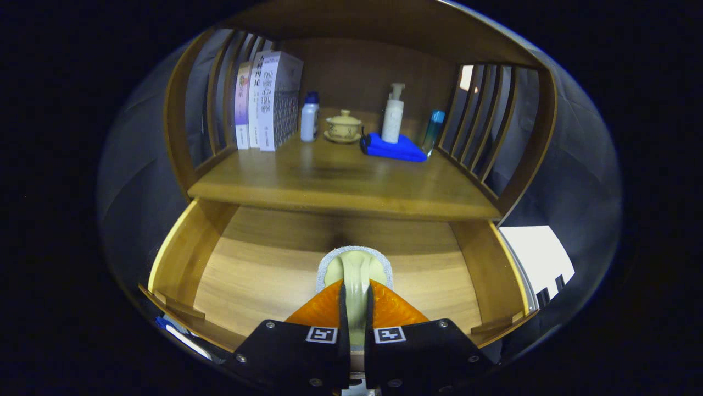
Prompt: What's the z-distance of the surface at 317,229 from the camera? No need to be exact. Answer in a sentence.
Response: I'd estimate 33 cm.

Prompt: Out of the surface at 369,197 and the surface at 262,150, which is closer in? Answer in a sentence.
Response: That's the surface at 369,197.

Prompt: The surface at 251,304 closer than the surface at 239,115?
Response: Yes

